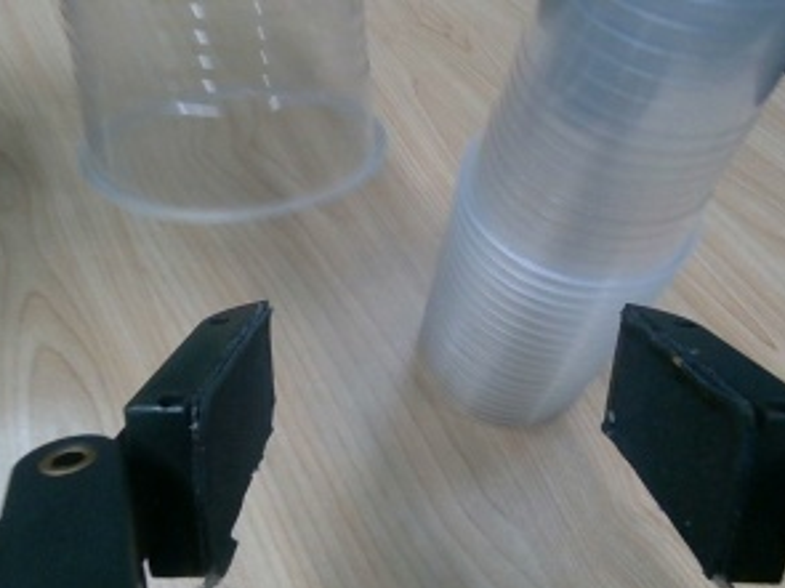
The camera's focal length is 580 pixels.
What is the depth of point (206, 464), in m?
0.07
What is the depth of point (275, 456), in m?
0.21
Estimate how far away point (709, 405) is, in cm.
7.5
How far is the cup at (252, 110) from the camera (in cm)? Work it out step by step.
Physical span ≈ 15.4 cm
Edges: (83, 110), (371, 110)
Span in the image = 371 − 83 = 288 px
Distance from the camera = focal length × physical span / span in the image = 580 × 15.4 / 288 = 31.0 cm
